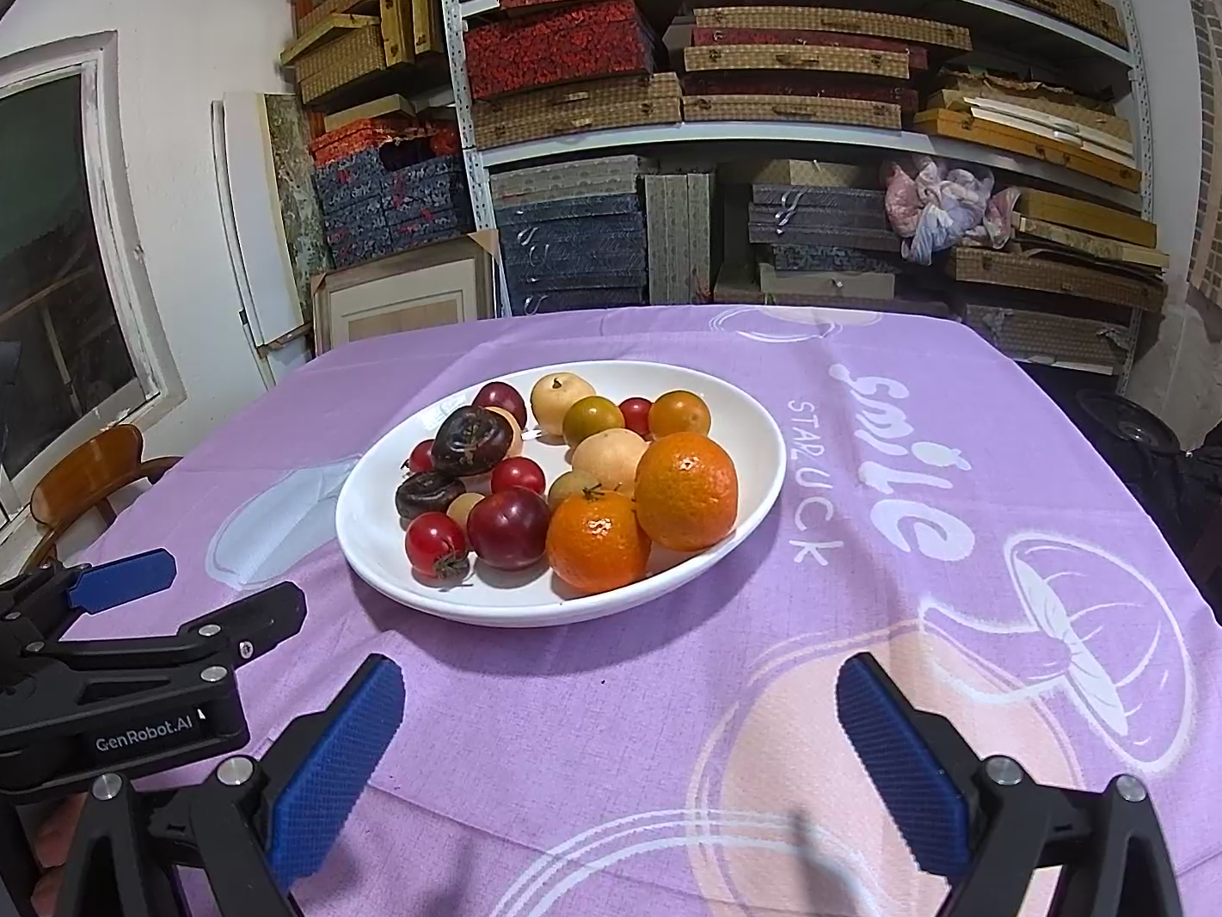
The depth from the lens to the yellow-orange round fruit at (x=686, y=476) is 20 centimeters.
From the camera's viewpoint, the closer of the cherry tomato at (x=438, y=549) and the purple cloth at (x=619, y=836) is the purple cloth.
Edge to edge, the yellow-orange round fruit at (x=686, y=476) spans 4 centimeters.
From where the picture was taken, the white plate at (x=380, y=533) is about 28 centimeters away.
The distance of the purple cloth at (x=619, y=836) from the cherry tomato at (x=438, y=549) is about 15 centimeters.
